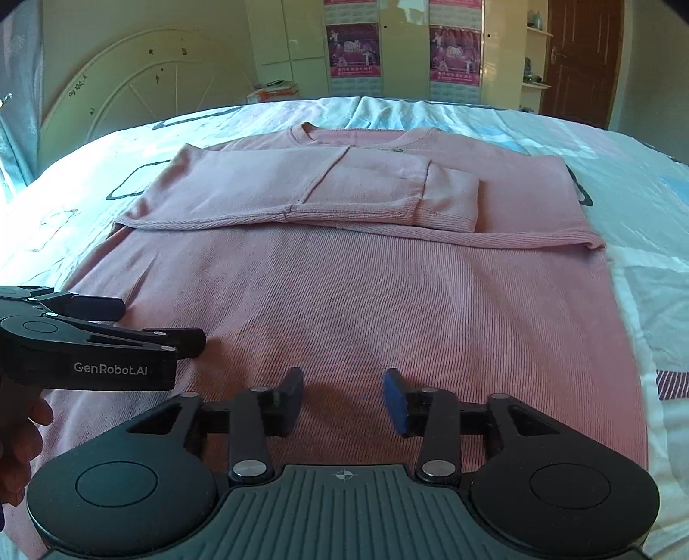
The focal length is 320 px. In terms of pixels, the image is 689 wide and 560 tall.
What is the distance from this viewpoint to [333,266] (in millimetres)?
225

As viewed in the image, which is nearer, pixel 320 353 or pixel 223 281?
pixel 320 353

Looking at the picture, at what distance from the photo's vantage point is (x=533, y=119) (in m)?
0.448

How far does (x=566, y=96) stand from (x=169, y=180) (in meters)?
3.261

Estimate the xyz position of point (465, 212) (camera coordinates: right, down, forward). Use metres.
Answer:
(0.095, -0.068, 0.237)

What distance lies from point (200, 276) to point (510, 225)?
25.0 centimetres

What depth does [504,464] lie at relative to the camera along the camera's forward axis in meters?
0.055

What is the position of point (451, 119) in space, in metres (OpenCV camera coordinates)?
(0.170, -0.281, 0.434)

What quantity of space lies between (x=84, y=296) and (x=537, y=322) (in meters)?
0.310

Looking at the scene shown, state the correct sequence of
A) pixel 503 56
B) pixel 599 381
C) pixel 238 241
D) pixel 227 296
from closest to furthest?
1. pixel 599 381
2. pixel 227 296
3. pixel 238 241
4. pixel 503 56

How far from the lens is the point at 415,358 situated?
171 mm

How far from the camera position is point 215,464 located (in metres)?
0.124

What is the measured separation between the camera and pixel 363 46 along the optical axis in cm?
183.9

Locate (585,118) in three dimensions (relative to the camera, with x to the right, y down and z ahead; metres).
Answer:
(2.308, -1.720, 2.070)

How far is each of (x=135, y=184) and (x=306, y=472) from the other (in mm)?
510

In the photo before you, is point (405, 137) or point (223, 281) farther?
point (405, 137)

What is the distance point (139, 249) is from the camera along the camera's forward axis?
0.883ft

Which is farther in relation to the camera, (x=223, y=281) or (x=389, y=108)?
(x=389, y=108)

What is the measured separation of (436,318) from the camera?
7.37 inches

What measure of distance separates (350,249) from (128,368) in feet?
0.557

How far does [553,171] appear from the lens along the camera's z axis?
0.290m

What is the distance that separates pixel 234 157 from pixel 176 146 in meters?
0.210

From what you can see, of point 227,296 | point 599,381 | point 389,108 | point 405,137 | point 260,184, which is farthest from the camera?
point 389,108
